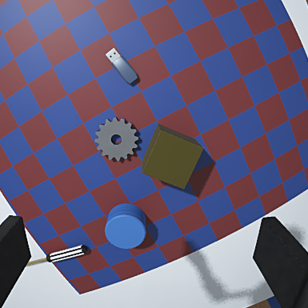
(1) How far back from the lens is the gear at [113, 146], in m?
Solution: 0.276 m.
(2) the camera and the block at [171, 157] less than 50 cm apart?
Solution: Yes.
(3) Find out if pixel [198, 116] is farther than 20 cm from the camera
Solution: Yes.
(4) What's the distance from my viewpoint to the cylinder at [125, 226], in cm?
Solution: 27.6 cm.
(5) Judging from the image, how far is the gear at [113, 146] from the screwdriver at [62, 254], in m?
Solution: 0.166 m.
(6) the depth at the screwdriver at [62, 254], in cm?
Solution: 30.8 cm.
